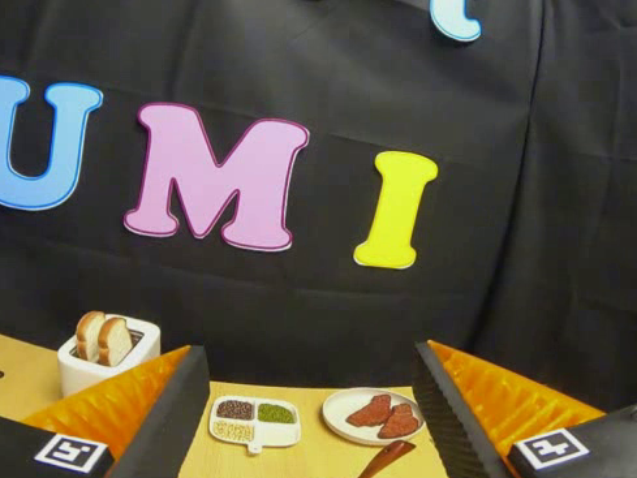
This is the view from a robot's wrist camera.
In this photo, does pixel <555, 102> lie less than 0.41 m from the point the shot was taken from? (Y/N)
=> N
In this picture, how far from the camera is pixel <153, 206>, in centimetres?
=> I'd say 79.7 cm.
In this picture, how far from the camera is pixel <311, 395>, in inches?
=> Around 32.2 in.
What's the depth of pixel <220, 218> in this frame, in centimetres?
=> 84.0 cm or so.
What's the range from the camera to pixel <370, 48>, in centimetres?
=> It's 82.9 cm away.
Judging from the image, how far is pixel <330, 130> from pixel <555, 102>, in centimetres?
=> roughly 63.8 cm
